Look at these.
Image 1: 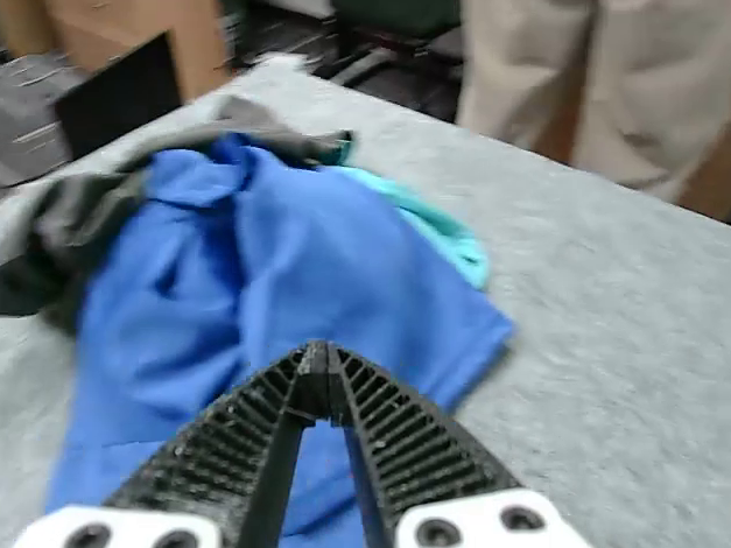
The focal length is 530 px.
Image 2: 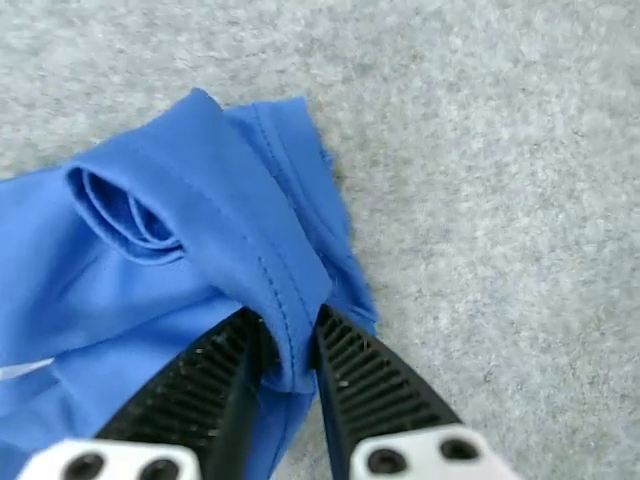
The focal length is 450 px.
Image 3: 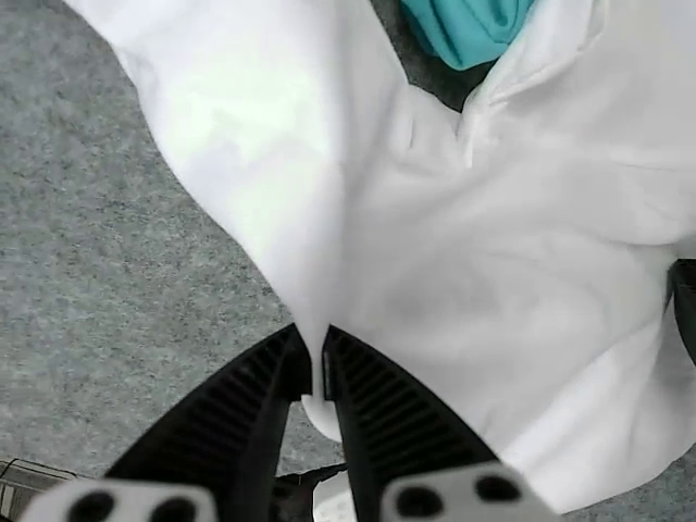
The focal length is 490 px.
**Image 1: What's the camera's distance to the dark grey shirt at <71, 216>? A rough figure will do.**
Around 0.31 m.

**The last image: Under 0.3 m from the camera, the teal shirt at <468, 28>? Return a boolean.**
True

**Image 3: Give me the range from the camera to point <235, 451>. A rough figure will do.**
Maybe 0.09 m.

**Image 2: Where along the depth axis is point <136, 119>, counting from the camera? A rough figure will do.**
About 0.22 m.

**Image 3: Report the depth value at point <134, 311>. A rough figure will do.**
0.22 m, roughly.

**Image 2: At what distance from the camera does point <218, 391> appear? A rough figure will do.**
0.09 m or so.

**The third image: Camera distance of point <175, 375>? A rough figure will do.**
About 0.24 m from the camera.

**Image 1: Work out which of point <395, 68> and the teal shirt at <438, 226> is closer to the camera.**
It's the teal shirt at <438, 226>.

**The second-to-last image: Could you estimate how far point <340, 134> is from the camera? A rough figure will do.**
0.24 m or so.

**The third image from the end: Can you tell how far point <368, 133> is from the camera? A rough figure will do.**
Maybe 0.49 m.

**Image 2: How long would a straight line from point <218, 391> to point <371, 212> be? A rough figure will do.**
Around 0.16 m.

